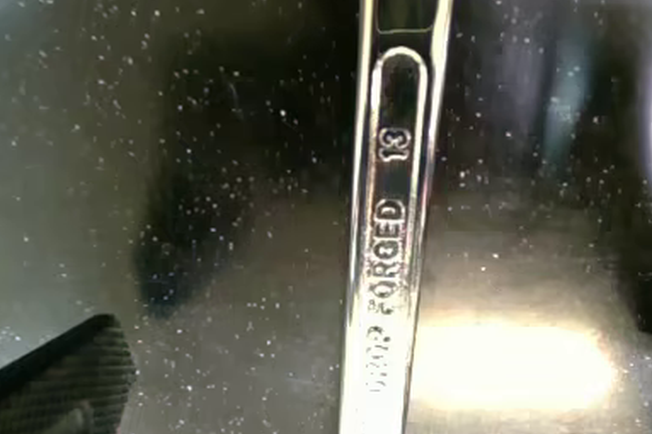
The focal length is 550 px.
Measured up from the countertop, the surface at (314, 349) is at 0 mm.
